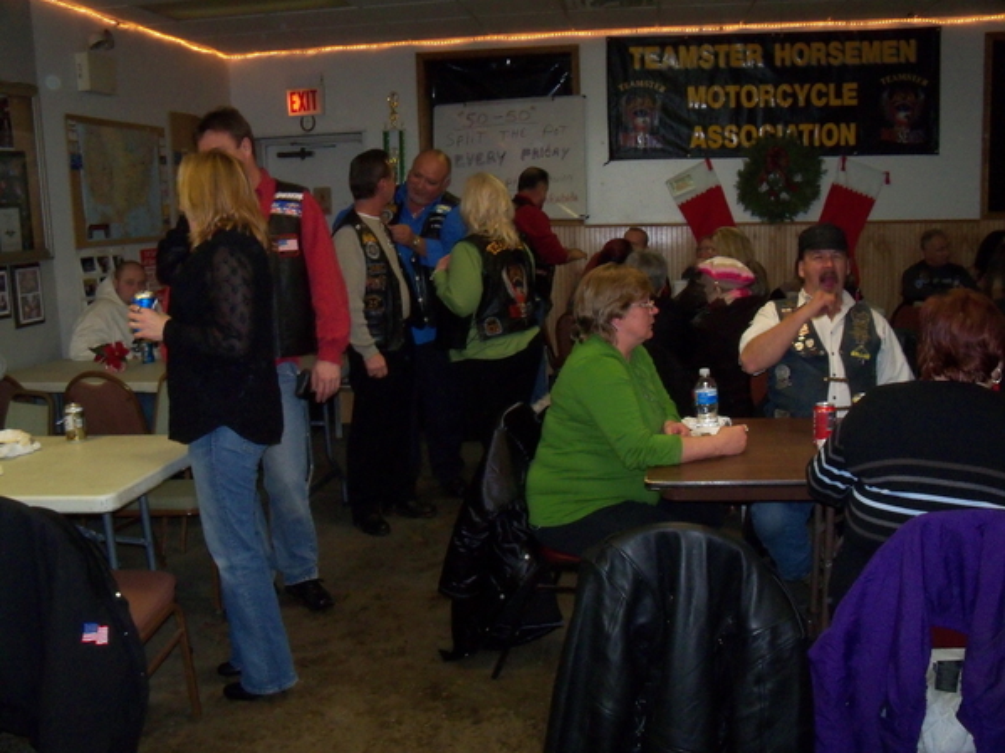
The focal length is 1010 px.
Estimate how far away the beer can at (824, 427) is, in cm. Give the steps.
Edge pixels: (818, 402), (818, 448)
True size ~ 14.1 cm
Apparent size = 448 - 402 = 46 px
Distance = focal length * true size / apparent size = 1010 * 14.1 / 46 = 309.6 cm
